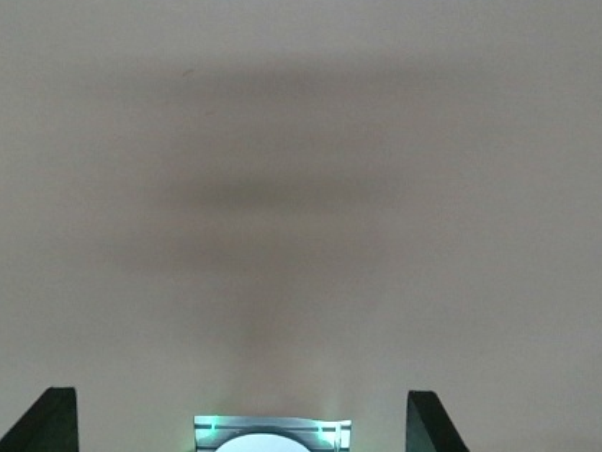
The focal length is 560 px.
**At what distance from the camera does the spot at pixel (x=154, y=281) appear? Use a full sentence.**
Relative to the camera, the spot at pixel (x=154, y=281) sits at a depth of 61.1 centimeters.

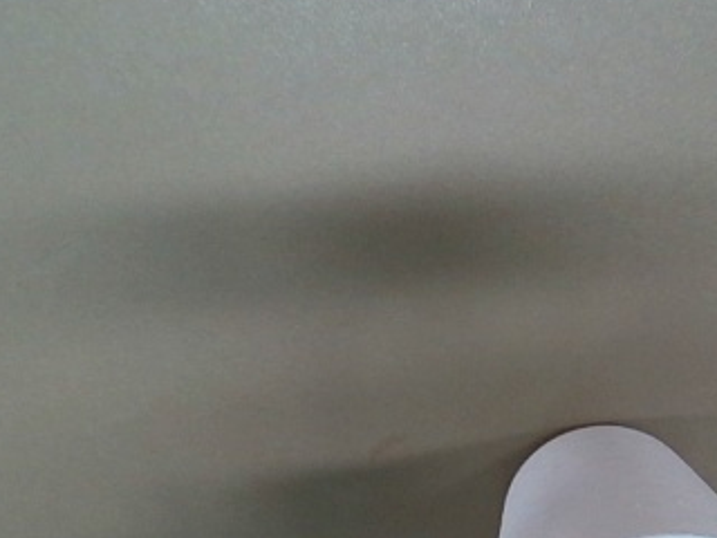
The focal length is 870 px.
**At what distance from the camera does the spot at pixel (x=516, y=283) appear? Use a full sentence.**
Relative to the camera, the spot at pixel (x=516, y=283) sits at a depth of 23.4 centimeters.

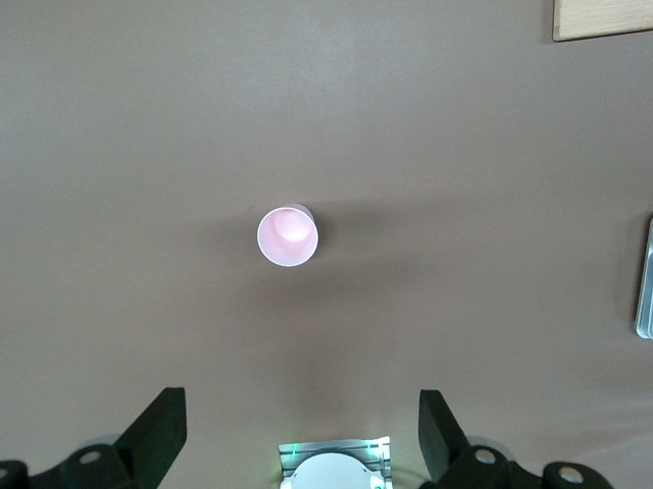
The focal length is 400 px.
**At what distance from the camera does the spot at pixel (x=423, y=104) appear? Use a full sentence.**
Relative to the camera, the spot at pixel (x=423, y=104) sits at a depth of 52.1 centimeters.

